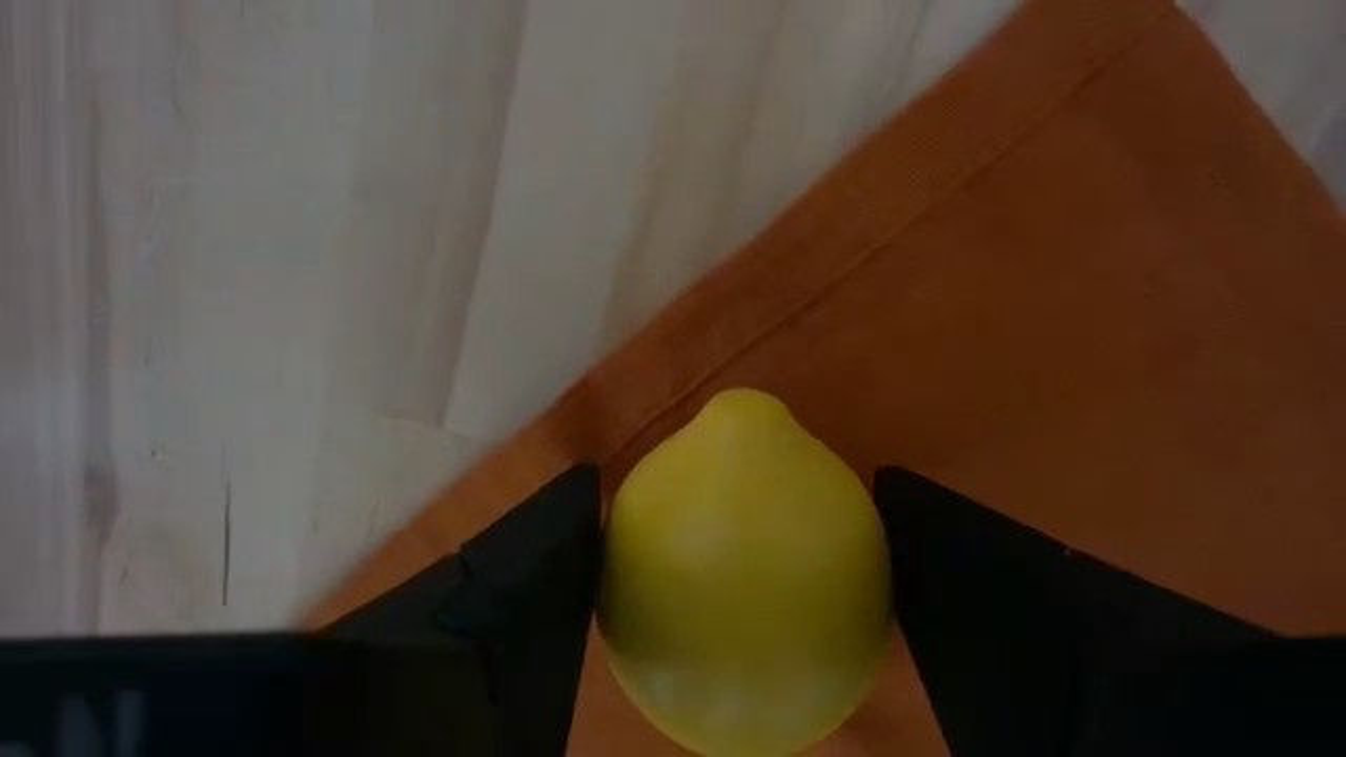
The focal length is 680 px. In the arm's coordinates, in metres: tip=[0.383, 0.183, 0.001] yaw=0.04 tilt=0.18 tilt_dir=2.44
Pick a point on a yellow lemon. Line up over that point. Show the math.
Yellow lemon: at (745, 617)
Where the gripper would land: (740, 504)
Error right in the picture ≈ 0.002 m
Error up in the picture ≈ -0.005 m
Picture right, in the arm's axes = (cos(yaw), sin(yaw)) = (cos(0.04), sin(0.04)) = (0.999, 0.040)
Picture up, in the arm's axes = (-sin(yaw), cos(yaw)) = (-0.040, 0.999)
Move = error right * picture right + error up * picture up = 0.002 * (0.999, 0.040) + (-0.005) * (-0.040, 0.999) = (0.002, -0.005) m
Target = tip + move = (0.383, 0.183) + (0.002, -0.005) = (0.385, 0.178) m
Distance to move = sqrt(0.002^2 + (-0.005)^2) = 0.005 m
Lined up before the move (within 0.02 m)? 0.005 < 0.02, so yes
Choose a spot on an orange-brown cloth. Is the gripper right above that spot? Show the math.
Orange-brown cloth: at (1035, 308)
Where the gripper would land: (740, 504)
Error right in the picture ≈ 0.043 m
Error up in the picture ≈ 0.031 m
Picture right, in the arm's axes = (cos(yaw), sin(yaw)) = (cos(0.04), sin(0.04)) = (0.999, 0.040)
Picture up, in the arm's axes = (-sin(yaw), cos(yaw)) = (-0.040, 0.999)
Move = error right * picture right + error up * picture up = 0.043 * (0.999, 0.040) + 0.031 * (-0.040, 0.999) = (0.042, 0.033) m
Target = tip + move = (0.383, 0.183) + (0.042, 0.033) = (0.425, 0.216) m
Distance to move = sqrt(0.042^2 + 0.033^2) = 0.053 m
Lined up (within 0.02 m)? 0.053 >= 0.02, so no
